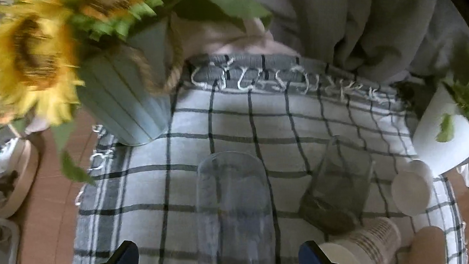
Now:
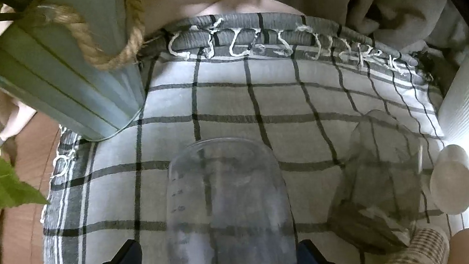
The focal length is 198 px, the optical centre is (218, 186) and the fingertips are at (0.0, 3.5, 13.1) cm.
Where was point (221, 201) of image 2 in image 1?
[227, 192]
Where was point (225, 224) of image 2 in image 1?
[229, 209]
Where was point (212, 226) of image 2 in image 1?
[220, 210]
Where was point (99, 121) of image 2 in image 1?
[140, 131]
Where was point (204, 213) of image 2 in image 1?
[216, 201]
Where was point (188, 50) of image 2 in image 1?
[206, 81]
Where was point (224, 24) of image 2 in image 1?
[235, 63]
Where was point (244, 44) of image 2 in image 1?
[249, 80]
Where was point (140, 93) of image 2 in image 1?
[169, 112]
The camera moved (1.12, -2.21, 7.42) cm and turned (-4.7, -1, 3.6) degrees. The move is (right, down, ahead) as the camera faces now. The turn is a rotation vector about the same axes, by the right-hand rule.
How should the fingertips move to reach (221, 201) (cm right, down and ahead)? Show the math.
In image 1: (227, 192)
Lens distortion: small
Without the rotation = (227, 192) rotated by (4.7, 1, -3.6) degrees = (230, 175)
Disparity in y = 175 - 201 = -26 px
Pixels from centre = 175 - 186 = -11 px
Depth = (focal length * move down - pixels from centre * move ahead) / disparity = (198 * (-2.21) - (-11) * 7.42) / (-26) = (-437.58 - (-81.62)) / (-26) = -355.96 / (-26) = 13.7 cm
Right of the camera = (x - centre x) * depth / focal length = (221 - 218) * 13.7 / 198 = 0.2 cm
Down from the camera = (y - centre y) * depth / focal length = (201 - 186) * 13.7 / 198 = 1.0 cm
Offset = (right, down, depth) - fingertips = (0.2, 1.0, 13.7) - (0.0, 3.5, 13.1) = (0.2, -2.5, 0.6) cm
Is that point where the fingertips would close? no
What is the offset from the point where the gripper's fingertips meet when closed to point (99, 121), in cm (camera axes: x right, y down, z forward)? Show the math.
In image 1: (140, 131)
Lens distortion: too large to triangulate
Depth: about 15.9 cm
Right of the camera: about -11.5 cm
Down from the camera: about -6.2 cm
Offset = (right, down, depth) - fingertips = (-11.5, -6.2, 15.9) - (0.0, 3.5, 13.1) = (-11.5, -9.7, 2.8) cm
Is that point where the fingertips would close? no
